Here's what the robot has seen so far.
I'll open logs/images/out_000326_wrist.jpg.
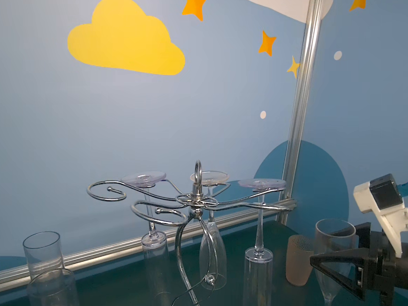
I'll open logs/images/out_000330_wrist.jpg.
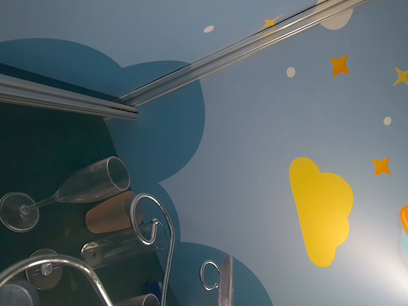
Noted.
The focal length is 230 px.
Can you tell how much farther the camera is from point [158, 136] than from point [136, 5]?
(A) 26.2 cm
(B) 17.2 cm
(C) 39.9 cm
C
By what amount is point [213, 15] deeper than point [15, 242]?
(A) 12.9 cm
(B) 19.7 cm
A
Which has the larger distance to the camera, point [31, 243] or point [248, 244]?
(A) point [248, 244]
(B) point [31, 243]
A
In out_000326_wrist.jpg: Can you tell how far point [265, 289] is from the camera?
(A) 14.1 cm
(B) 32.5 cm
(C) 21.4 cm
B
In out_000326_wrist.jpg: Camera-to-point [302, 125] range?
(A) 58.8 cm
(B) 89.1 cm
B
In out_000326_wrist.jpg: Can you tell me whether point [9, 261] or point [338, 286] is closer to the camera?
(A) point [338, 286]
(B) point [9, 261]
A
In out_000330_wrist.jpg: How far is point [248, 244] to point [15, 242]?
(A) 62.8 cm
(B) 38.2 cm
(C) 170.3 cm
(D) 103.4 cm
A
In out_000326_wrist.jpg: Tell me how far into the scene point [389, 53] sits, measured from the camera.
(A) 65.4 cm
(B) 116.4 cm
A
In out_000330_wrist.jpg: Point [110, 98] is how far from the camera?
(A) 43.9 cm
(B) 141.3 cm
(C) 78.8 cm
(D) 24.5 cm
C
